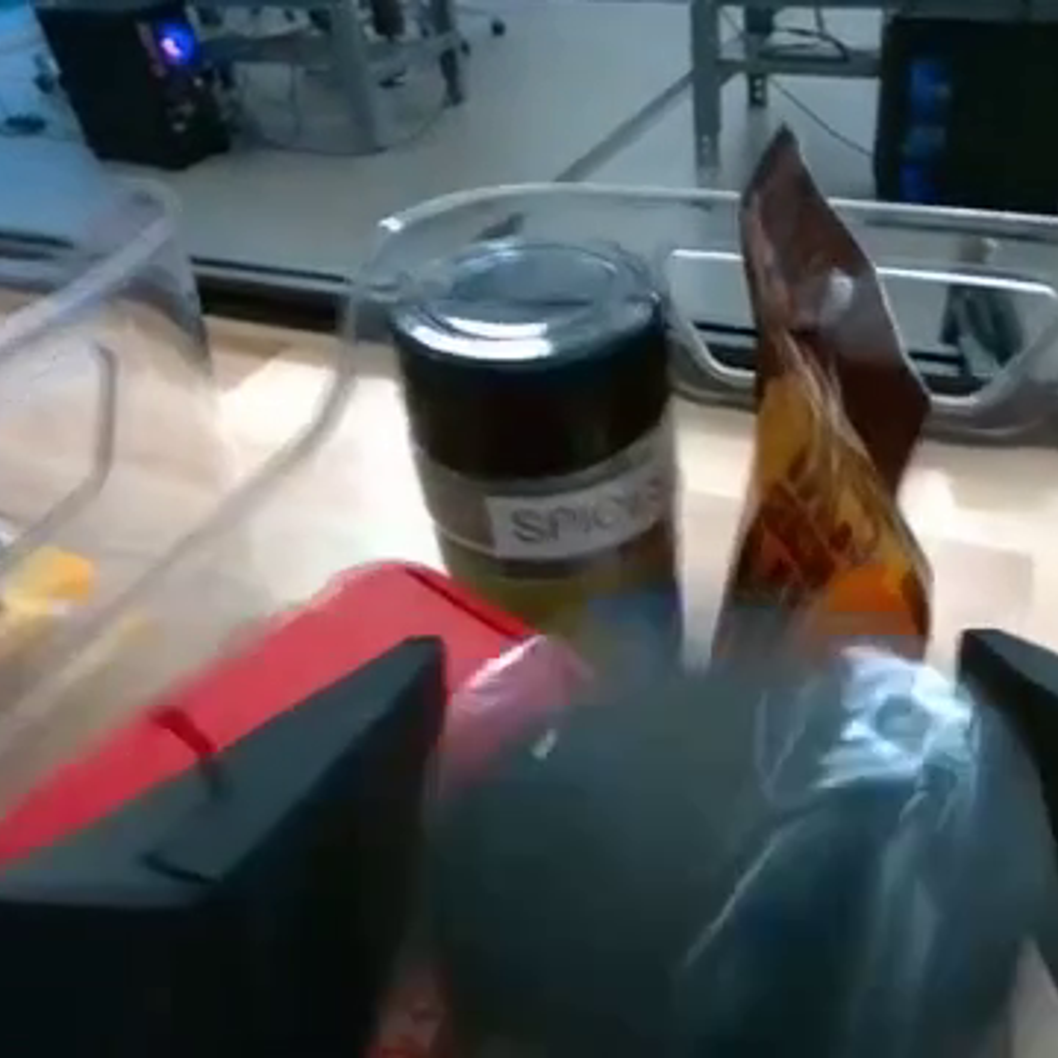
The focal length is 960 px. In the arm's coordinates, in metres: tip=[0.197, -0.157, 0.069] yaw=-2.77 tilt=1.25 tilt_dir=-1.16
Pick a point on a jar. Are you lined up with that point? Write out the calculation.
Jar: at (539, 412)
Where the gripper would land if it went straight down: (728, 685)
Offset right in the image ~ -0.023 m
Offset up in the image ~ 0.045 m
Image right, in the arm's axes = (cos(yaw), sin(yaw)) = (cos(-2.77), sin(-2.77)) = (-0.932, -0.363)
Image up, in the arm's axes = (-sin(yaw), cos(yaw)) = (0.363, -0.932)
Move = offset right * image right + offset up * image up = -0.023 * (-0.932, -0.363) + 0.045 * (0.363, -0.932) = (0.038, -0.034) m
Goal = tip + move = (0.197, -0.157) + (0.038, -0.034) = (0.235, -0.191) m
Length of the move = sqrt(0.038**2 + (-0.034)**2) = 0.051 m
Lined up (within 0.02 m)? 0.051 >= 0.02, so no
